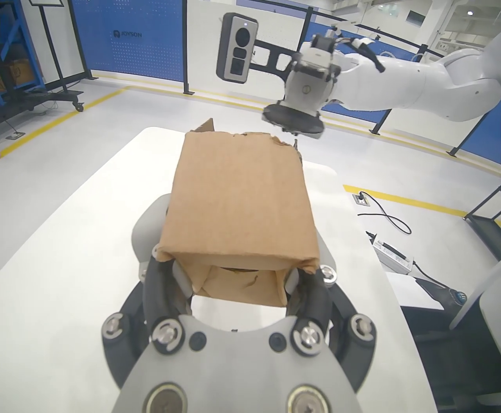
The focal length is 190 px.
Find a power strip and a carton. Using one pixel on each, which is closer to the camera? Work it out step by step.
Power strip: pixel (392, 255), depth ≈ 108.6 cm
Carton: pixel (238, 194), depth ≈ 9.2 cm
Comparison: 9.2 < 108.6
Closer to the camera: carton
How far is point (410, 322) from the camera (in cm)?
54.3
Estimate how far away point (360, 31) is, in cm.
209.0
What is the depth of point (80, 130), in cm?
161.1
